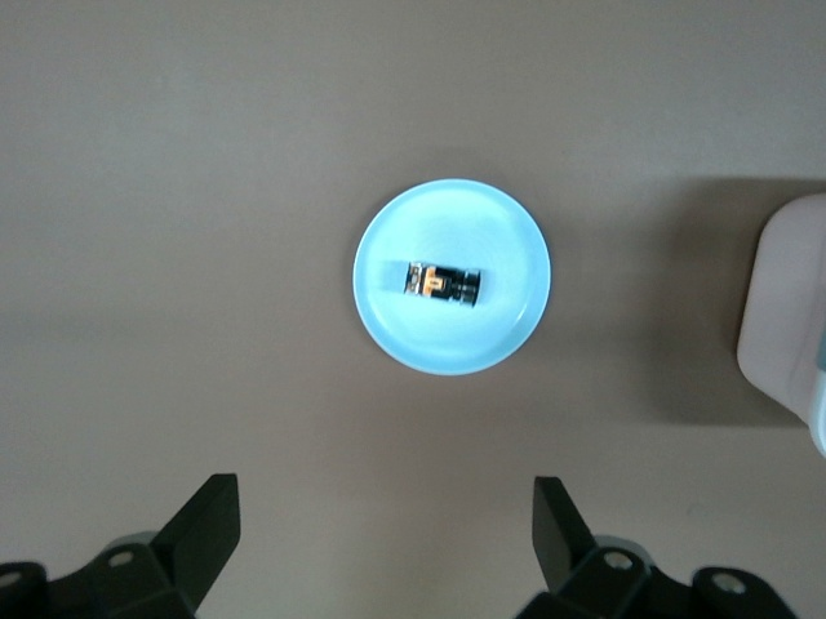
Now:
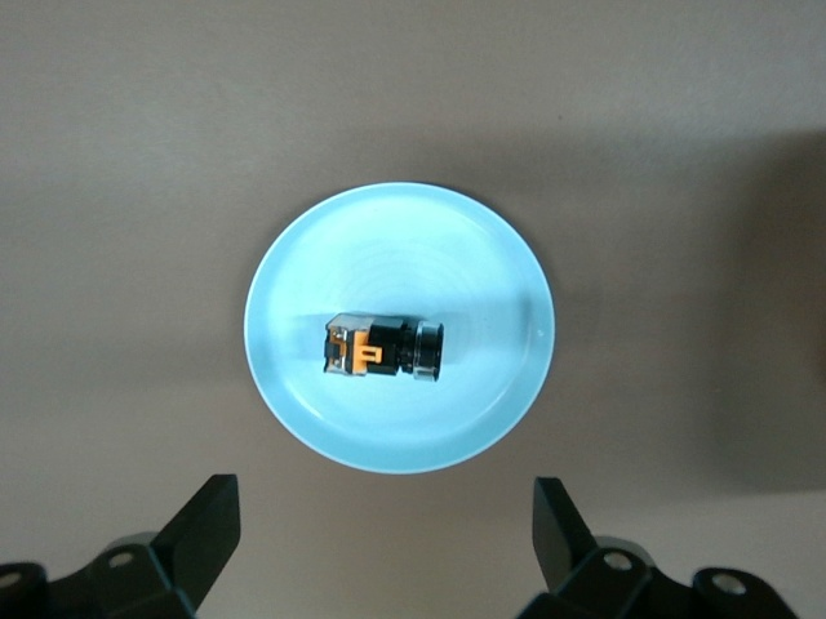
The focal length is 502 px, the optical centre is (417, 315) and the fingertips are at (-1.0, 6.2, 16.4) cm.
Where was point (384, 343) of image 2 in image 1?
[445, 277]
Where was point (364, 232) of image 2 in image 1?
[436, 210]
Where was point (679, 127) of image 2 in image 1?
[635, 166]
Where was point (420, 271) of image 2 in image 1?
[467, 239]
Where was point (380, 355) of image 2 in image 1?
[441, 284]
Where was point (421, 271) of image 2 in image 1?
[468, 239]
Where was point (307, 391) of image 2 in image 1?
[385, 312]
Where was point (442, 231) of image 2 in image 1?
[485, 215]
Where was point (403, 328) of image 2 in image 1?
[455, 271]
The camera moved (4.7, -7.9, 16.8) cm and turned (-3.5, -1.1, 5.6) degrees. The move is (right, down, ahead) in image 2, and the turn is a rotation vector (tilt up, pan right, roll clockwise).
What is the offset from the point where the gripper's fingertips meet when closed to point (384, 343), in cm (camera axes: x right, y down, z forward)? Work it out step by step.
Match in image 1: (445, 277)
Lens distortion: small
With the camera's turn undone = (445, 277) rotated by (3.5, 1.1, -5.6) degrees = (450, 243)
Parallax in y = 243 - 343 = -100 px
Pixels from centre = 243 - 315 = -72 px
Depth = (focal length * move down - pixels from centre * move ahead) / parallax = (502 * (-7.9) - (-72) * 16.8) / (-100) = (-3965.8 - (-1209.6)) / (-100) = -2756.2 / (-100) = 27.6 cm
Right of the camera = (x - centre x) * depth / focal length = (384 - 417) * 27.6 / 502 = -1.8 cm
Down from the camera = (y - centre y) * depth / focal length = (343 - 315) * 27.6 / 502 = 1.5 cm
Offset = (right, down, depth) - fingertips = (-1.8, 1.5, 27.6) - (-1.0, 6.2, 16.4) = (-0.8, -4.7, 11.2) cm
Would the fingertips close on that exact spot? no
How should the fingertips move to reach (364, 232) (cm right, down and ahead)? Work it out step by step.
Match in image 1: (436, 210)
Lens distortion: small
With the camera's turn undone = (436, 210) rotated by (3.5, 1.1, -5.6) degrees = (434, 176)
Parallax in x = 434 - 364 = 70 px
Pixels from centre = 434 - 417 = 17 px
Depth = (focal length * move right - pixels from centre * move ahead) / parallax = (502 * 4.7 - 17 * 16.8) / 70 = (2359.4 - 285.6) / 70 = 2073.8 / 70 = 29.6 cm
Right of the camera = (x - centre x) * depth / focal length = (364 - 417) * 29.6 / 502 = -3.1 cm
Down from the camera = (y - centre y) * depth / focal length = (232 - 315) * 29.6 / 502 = -4.9 cm
Offset = (right, down, depth) - fingertips = (-3.1, -4.9, 29.6) - (-1.0, 6.2, 16.4) = (-2.1, -11.1, 13.2) cm
Would the fingertips close on that exact spot? no
